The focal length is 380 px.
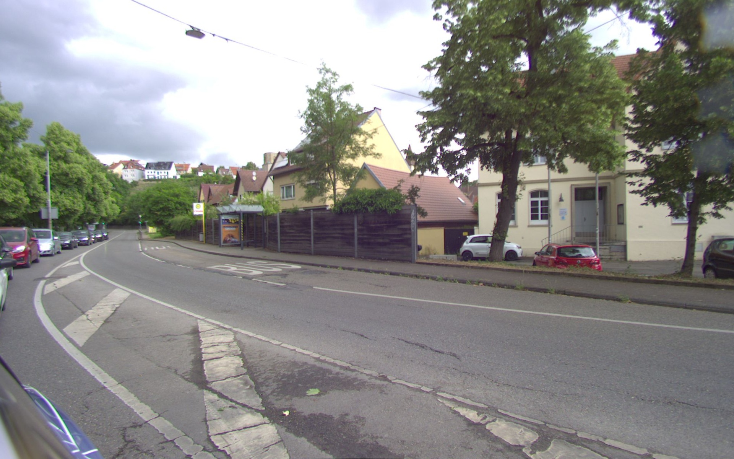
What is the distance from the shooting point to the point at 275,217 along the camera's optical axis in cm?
2068

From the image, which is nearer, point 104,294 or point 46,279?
point 104,294

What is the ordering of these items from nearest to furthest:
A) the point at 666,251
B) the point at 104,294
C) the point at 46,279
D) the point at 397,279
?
the point at 104,294
the point at 397,279
the point at 46,279
the point at 666,251

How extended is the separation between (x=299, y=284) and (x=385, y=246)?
4.98 m

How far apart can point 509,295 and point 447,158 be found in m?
8.23

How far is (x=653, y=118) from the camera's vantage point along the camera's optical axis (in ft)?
28.5

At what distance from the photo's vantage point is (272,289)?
969 cm

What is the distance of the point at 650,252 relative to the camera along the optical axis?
769 inches

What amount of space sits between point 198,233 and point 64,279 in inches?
1057

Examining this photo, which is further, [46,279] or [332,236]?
[332,236]

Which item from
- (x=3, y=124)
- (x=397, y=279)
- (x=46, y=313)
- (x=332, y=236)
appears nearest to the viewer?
(x=46, y=313)

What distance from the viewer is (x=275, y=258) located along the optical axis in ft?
55.2

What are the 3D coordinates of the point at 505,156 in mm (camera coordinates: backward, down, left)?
(-14549, -2648, -5517)

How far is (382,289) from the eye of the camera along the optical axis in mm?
9200

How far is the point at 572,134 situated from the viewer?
14.1 m

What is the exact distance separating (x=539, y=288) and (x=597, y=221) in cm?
1465

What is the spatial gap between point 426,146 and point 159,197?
1664 inches

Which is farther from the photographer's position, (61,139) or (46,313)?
(61,139)

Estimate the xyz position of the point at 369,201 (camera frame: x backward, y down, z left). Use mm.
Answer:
(-14739, -1023, -305)

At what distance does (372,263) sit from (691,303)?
29.6 ft

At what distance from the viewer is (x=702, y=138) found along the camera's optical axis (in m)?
9.05

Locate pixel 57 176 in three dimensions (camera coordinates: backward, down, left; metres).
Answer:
(-48.83, -6.37, 38.87)

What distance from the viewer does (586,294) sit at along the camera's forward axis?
7.87 metres
